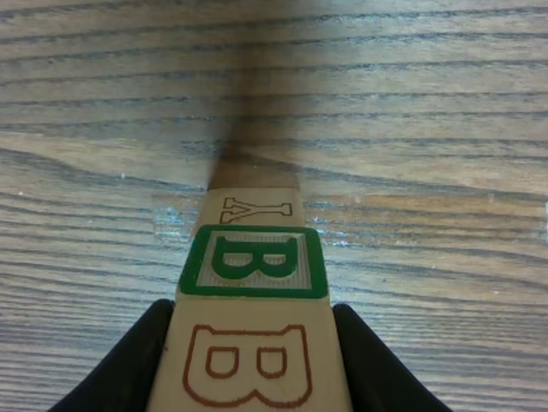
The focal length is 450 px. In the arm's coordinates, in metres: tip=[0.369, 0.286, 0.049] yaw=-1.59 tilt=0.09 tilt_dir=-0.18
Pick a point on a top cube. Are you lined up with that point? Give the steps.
Top cube: pixel (240, 371)
Spot straight below the gripper: (263, 214)
Gap right in the image ~ -0.003 m
Gap up in the image ~ 0.011 m, ignoring height (the point only appears below the landing spot because of the viewpoint)
Image right, in the arm's axes = (cos(yaw), sin(yaw)) = (cos(-1.59), sin(-1.59)) = (-0.019, -1.000)
Image up, in the arm's axes = (-sin(yaw), cos(yaw)) = (1.000, -0.019)
Move = gap right * image right + gap up * image up = -0.003 * (-0.019, -1.000) + 0.011 * (1.000, -0.019) = (0.011, 0.003) m
Goal = tip + move = (0.369, 0.286) + (0.011, 0.003) = (0.380, 0.289) m
Length of the move = sqrt(0.011**2 + 0.003**2) = 0.011 m
Lined up (within 0.02 m)? 0.011 < 0.02, so yes
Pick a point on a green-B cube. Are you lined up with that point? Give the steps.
Green-B cube: pixel (251, 264)
Spot straight below the gripper: (263, 214)
Gap right in the image ~ -0.002 m
Gap up in the image ~ 0.012 m, ignoring height (the point only appears below the landing spot because of the viewpoint)
Image right, in the arm's axes = (cos(yaw), sin(yaw)) = (cos(-1.59), sin(-1.59)) = (-0.019, -1.000)
Image up, in the arm's axes = (-sin(yaw), cos(yaw)) = (1.000, -0.019)
Move = gap right * image right + gap up * image up = -0.002 * (-0.019, -1.000) + 0.012 * (1.000, -0.019) = (0.012, 0.002) m
Goal = tip + move = (0.369, 0.286) + (0.012, 0.002) = (0.381, 0.288) m
Length of the move = sqrt(0.012**2 + 0.002**2) = 0.012 m
Lined up (within 0.02 m)? 0.012 < 0.02, so yes
